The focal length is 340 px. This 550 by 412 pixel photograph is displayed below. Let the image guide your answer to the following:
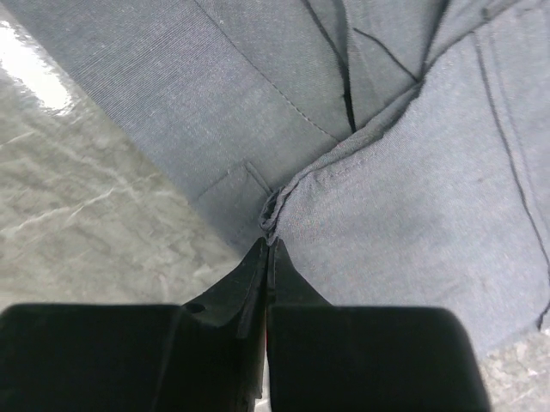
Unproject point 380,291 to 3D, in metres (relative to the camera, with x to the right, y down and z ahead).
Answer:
(0.053, 0.047, 0.180)

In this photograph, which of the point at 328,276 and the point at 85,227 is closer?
the point at 85,227

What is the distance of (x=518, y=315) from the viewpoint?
0.204m

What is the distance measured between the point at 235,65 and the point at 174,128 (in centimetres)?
3.4

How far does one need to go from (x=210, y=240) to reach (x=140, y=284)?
3.8cm

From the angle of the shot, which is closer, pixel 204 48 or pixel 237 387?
pixel 237 387

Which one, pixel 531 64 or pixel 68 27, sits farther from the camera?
pixel 531 64

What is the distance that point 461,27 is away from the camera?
0.136m

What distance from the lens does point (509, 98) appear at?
150 mm

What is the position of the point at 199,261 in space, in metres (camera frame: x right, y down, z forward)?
(-0.039, 0.027, 0.161)

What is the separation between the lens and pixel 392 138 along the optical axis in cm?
14.7

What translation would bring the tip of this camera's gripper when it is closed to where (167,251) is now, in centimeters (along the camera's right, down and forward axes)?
(-4.7, 0.3, 0.5)

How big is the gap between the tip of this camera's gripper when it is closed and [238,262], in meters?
0.026

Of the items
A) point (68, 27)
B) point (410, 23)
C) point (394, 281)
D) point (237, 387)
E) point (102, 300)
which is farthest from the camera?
point (394, 281)

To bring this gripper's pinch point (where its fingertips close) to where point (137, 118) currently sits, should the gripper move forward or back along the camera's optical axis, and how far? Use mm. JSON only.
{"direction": "back", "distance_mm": 21}

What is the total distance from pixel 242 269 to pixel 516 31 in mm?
146

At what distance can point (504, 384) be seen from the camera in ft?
0.959

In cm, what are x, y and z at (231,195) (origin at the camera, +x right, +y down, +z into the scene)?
(-2.2, -0.4, 14.8)

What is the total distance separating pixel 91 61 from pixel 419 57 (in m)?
0.126

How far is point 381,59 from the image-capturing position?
0.449 feet

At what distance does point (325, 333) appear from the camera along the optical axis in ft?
0.105

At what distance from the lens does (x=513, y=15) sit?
13.5 centimetres

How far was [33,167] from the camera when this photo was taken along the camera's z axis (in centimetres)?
12.6

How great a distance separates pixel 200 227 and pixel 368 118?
89 millimetres

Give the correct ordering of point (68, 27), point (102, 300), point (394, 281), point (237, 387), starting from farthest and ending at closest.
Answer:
point (394, 281) → point (102, 300) → point (68, 27) → point (237, 387)

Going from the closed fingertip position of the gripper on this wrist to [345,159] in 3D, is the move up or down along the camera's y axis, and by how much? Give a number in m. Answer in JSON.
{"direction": "up", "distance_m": 0.038}

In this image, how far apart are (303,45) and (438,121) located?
69mm
